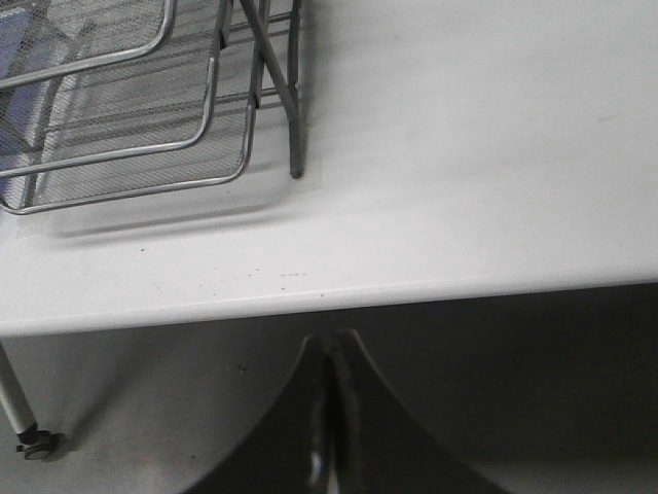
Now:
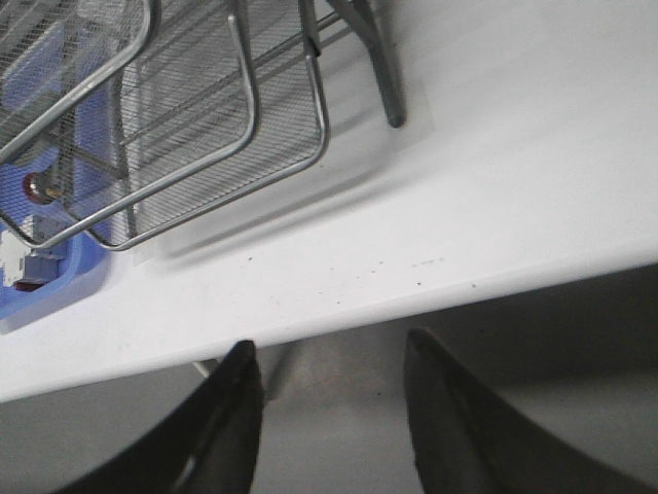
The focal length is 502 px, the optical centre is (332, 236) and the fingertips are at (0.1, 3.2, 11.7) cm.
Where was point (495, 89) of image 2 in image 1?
[367, 171]
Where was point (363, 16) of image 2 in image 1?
[292, 98]
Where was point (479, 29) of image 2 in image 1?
[366, 132]
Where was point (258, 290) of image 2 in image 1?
[142, 277]
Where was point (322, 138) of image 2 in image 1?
[241, 165]
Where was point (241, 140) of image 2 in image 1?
[185, 142]
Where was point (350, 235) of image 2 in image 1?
[237, 246]
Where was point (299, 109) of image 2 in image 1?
[225, 145]
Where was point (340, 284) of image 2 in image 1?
[219, 281]
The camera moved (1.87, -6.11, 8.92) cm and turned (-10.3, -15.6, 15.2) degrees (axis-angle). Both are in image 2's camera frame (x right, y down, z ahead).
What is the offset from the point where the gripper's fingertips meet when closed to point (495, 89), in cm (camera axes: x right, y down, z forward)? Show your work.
Match in image 1: (367, 171)
Lens distortion: small
With the camera's turn undone = (367, 171) rotated by (10.3, 15.6, -15.2) degrees = (481, 43)
Parallax in y = 43 - 89 = -46 px
Pixels from centre = 43 - 236 = -193 px
Depth = (focal length * move down - pixels from centre * move ahead) / parallax = (502 * (-6.11) - (-193) * 8.92) / (-46) = (-3067.22 - (-1721.56)) / (-46) = -1345.66 / (-46) = 29.3 cm
Right of the camera = (x - centre x) * depth / focal length = (495 - 332) * 29.3 / 502 = 9.5 cm
Down from the camera = (y - centre y) * depth / focal length = (89 - 236) * 29.3 / 502 = -8.6 cm
From the fingertips = (right, down, depth) - fingertips = (9.5, -8.6, 29.3) - (0.1, 3.2, 11.7) = (9.4, -11.8, 17.6) cm
Between the fingers? no
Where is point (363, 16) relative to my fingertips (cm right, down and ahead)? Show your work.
Match in image 1: (292, 98)
Lens distortion: small, but the shift is too small to rely on once the turn is undone
Estimated depth ~ 32.4 cm
Right of the camera ~ 2.0 cm
Down from the camera ~ -14.0 cm
From the fingertips = (right, down, depth) - fingertips = (2.0, -14.0, 32.4) - (0.1, 3.2, 11.7) = (1.9, -17.2, 20.7) cm
Between the fingers? no
